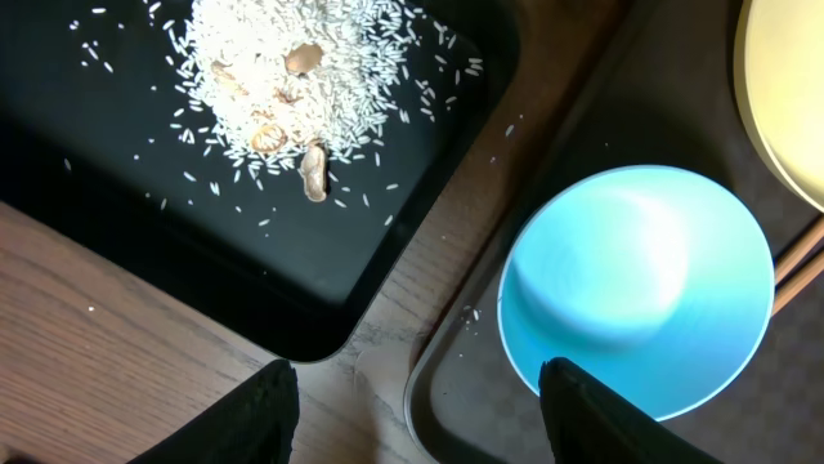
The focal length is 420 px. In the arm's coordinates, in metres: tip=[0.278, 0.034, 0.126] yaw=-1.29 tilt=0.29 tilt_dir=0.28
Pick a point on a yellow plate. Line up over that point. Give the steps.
Yellow plate: at (779, 38)
Where the gripper would land: (414, 252)
Gap right in the picture ≈ 0.173 m
Gap up in the picture ≈ 0.110 m
Picture right, in the arm's axes = (cos(yaw), sin(yaw)) = (cos(-1.29), sin(-1.29)) = (0.277, -0.961)
Picture up, in the arm's axes = (-sin(yaw), cos(yaw)) = (0.961, 0.277)
Move = gap right × picture right + gap up × picture up = 0.173 × (0.277, -0.961) + 0.110 × (0.961, 0.277) = (0.154, -0.136) m
Target = tip + move = (0.278, 0.034) + (0.154, -0.136) = (0.432, -0.102) m
Length of the move = √(0.154² + (-0.136)²) = 0.205 m
Lined up already (within 0.02 m)? 0.205 ≥ 0.02, so no
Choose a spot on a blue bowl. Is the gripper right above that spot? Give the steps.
Blue bowl: at (636, 289)
Where the gripper would land: (414, 252)
Gap right in the picture ≈ 0.121 m
Gap up in the picture ≈ -0.017 m
Picture right, in the arm's axes = (cos(yaw), sin(yaw)) = (cos(-1.29), sin(-1.29)) = (0.277, -0.961)
Picture up, in the arm's axes = (-sin(yaw), cos(yaw)) = (0.961, 0.277)
Move = gap right × picture right + gap up × picture up = 0.121 × (0.277, -0.961) + (-0.017) × (0.961, 0.277) = (0.017, -0.121) m
Target = tip + move = (0.278, 0.034) + (0.017, -0.121) = (0.295, -0.087) m
Length of the move = √(0.017² + (-0.121)²) = 0.122 m
Lined up (within 0.02 m)? 0.122 ≥ 0.02, so no
